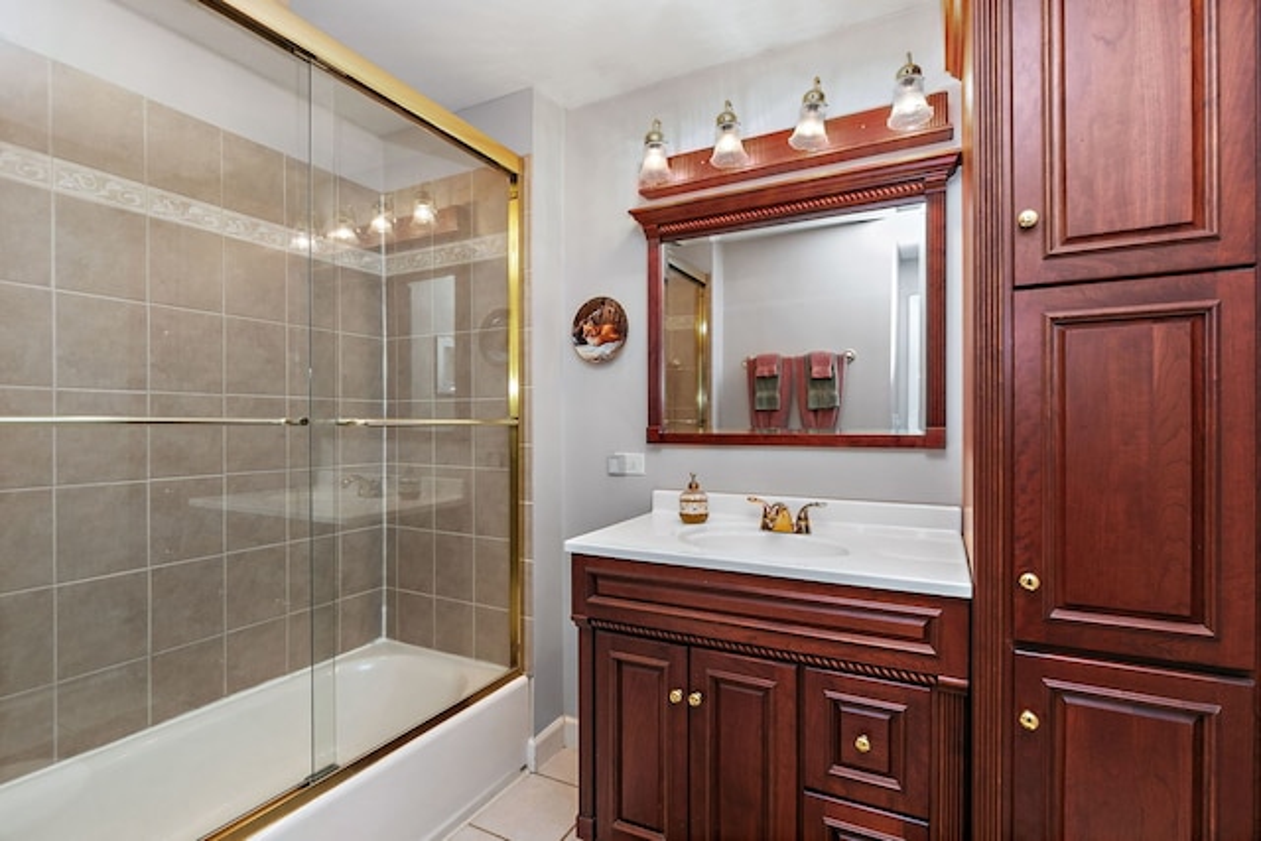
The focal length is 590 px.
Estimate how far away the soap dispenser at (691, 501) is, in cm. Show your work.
Edges: (693, 473), (693, 524)
True size ~ 16.9 cm
Size in the image = 524 - 473 = 51 px
Depth = focal length * true size / size in the image = 590 * 16.9 / 51 = 195.5 cm
